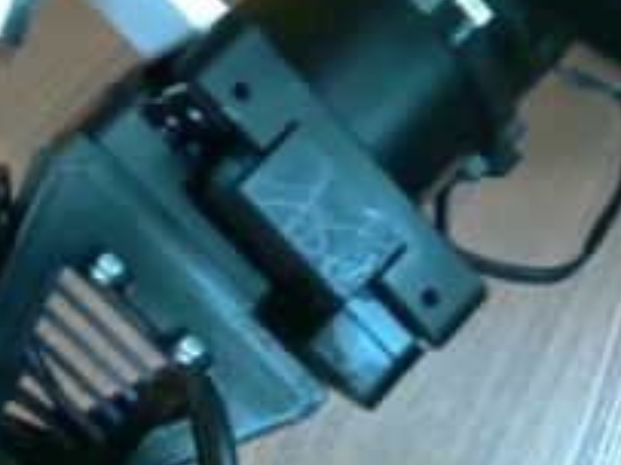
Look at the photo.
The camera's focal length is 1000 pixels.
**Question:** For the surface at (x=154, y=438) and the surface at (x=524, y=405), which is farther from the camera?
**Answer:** the surface at (x=524, y=405)

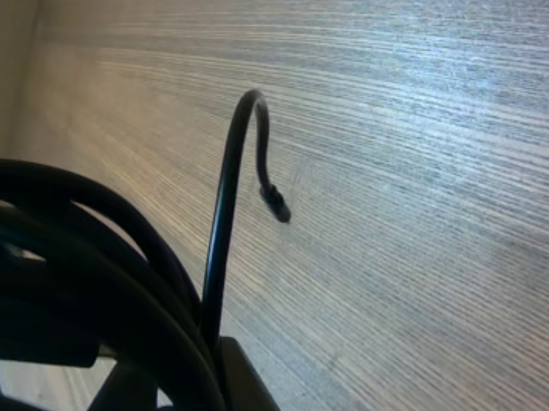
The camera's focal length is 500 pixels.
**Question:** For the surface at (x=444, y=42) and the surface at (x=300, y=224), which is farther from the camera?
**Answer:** the surface at (x=300, y=224)

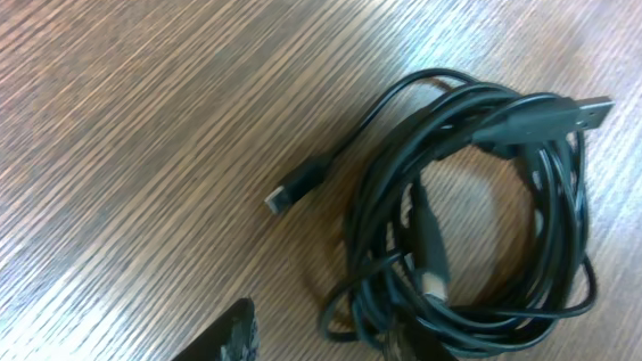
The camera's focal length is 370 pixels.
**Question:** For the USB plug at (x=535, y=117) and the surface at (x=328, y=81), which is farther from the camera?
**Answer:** the surface at (x=328, y=81)

